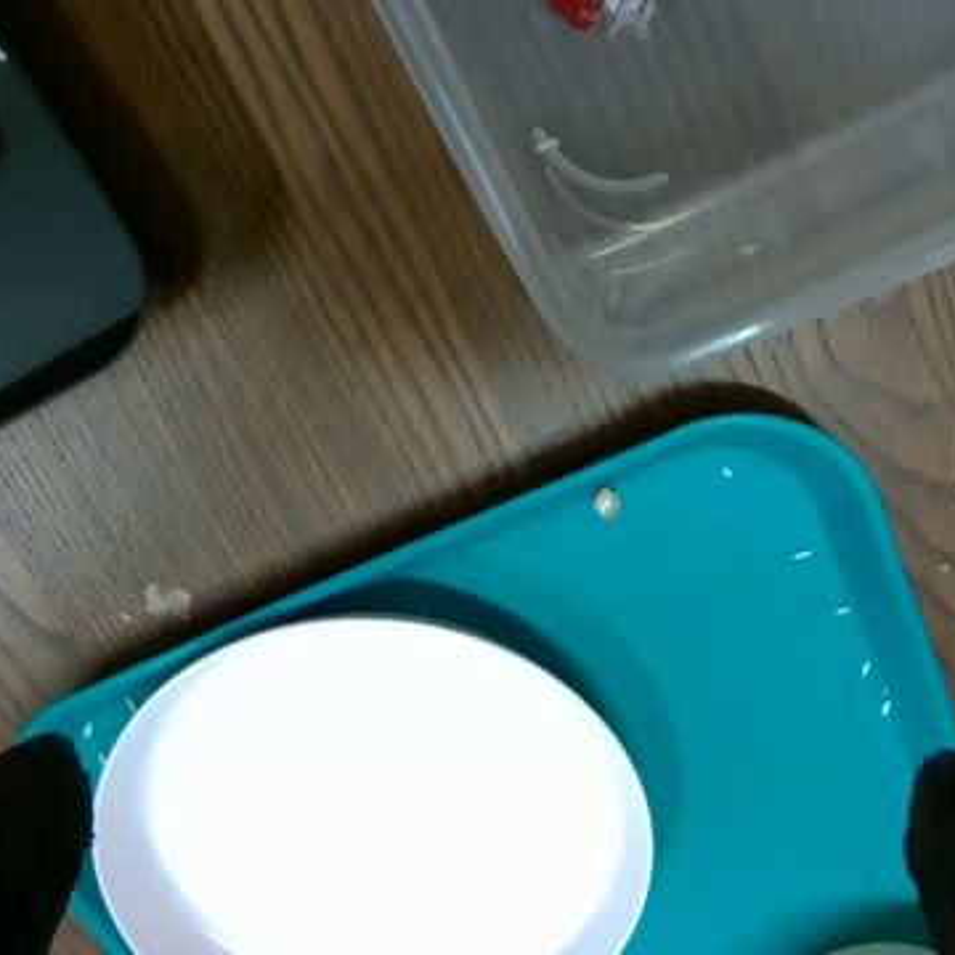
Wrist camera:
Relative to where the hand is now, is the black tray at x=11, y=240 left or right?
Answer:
left
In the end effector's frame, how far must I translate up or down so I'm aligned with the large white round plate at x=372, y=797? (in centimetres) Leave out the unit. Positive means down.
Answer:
15.9
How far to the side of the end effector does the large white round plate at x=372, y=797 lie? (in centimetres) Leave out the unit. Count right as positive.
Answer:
-4.5
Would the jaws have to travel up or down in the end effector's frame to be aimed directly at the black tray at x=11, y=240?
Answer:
up
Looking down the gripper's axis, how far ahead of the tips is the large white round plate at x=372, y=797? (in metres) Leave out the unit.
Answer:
0.150
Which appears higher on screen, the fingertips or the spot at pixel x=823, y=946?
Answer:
the fingertips
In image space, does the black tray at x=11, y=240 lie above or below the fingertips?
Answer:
above
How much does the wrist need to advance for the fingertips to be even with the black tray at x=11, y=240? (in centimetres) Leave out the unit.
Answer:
17.3
